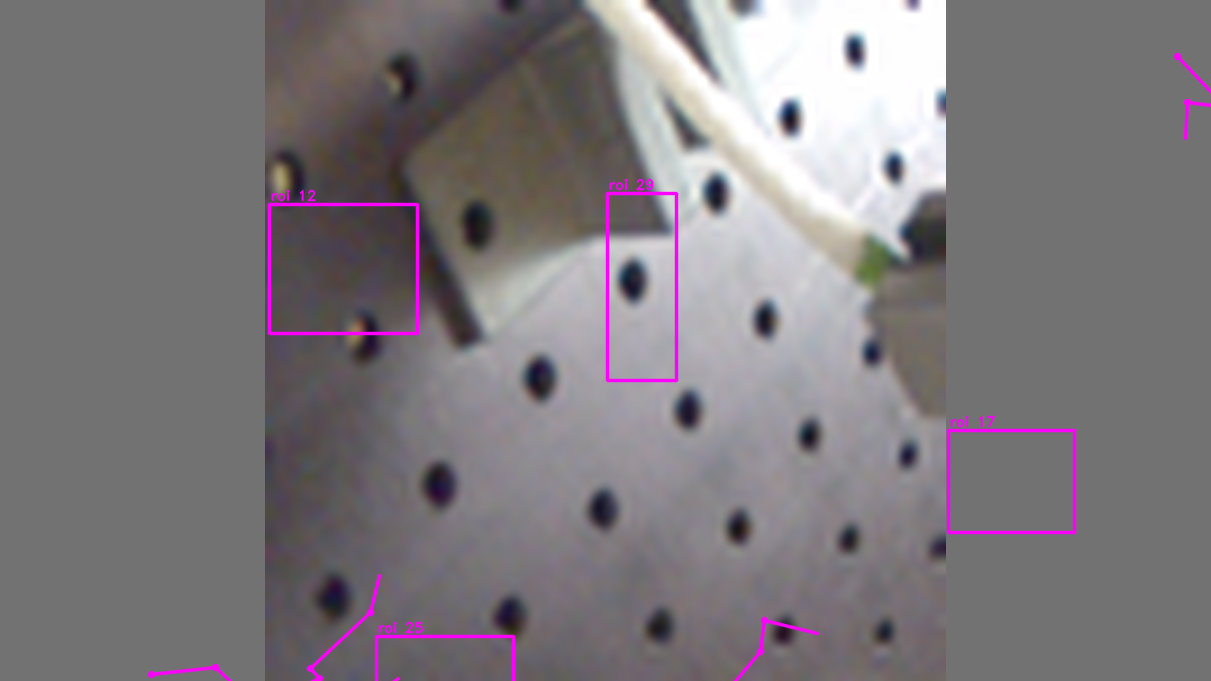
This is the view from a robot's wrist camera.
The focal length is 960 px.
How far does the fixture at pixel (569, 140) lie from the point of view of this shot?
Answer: 0.173 m
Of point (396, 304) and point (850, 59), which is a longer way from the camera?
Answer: point (850, 59)
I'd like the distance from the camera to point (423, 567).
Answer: 0.174 m
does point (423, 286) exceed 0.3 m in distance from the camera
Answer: nope
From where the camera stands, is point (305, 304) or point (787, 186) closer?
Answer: point (787, 186)
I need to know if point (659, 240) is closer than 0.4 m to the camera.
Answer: yep
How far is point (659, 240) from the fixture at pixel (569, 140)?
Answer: 0.031 m
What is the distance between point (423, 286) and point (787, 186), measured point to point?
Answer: 0.072 m
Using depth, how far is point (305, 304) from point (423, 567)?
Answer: 0.043 m
